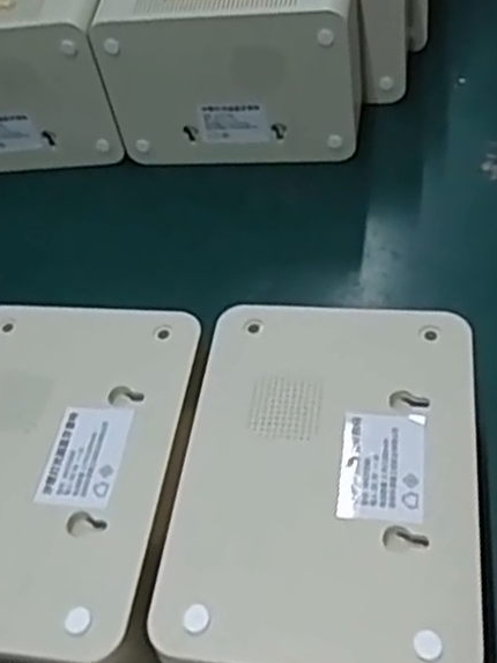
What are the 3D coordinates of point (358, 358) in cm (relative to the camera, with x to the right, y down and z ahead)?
(4.3, 1.0, 32.2)

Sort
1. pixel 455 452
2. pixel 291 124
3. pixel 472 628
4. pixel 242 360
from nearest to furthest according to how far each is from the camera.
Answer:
1. pixel 472 628
2. pixel 455 452
3. pixel 242 360
4. pixel 291 124

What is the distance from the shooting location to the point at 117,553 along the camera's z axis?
28.7cm

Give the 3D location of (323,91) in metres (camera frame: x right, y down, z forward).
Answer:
(0.041, -0.130, 0.432)

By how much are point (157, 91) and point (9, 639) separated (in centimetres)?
28.9

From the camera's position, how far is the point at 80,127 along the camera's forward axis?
475 mm

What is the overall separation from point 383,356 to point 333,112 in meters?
0.179

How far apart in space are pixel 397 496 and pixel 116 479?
0.329 feet

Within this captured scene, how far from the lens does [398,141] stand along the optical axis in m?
0.475

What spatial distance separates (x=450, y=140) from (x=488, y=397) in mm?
175

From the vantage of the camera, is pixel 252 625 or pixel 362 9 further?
pixel 362 9

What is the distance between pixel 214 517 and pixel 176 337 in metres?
0.080

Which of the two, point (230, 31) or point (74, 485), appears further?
point (230, 31)

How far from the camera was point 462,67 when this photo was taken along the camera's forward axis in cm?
50.0

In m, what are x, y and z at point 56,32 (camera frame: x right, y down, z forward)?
(-0.103, -0.159, 0.422)

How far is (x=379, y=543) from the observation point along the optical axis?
27.7 centimetres

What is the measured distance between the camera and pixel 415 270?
412mm

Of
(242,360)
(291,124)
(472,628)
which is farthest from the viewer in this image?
(291,124)

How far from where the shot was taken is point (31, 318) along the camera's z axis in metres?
0.358

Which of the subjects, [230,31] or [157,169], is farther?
[157,169]

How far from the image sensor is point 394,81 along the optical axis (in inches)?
18.87

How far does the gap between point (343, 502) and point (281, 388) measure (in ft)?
0.169

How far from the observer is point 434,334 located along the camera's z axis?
32.4cm
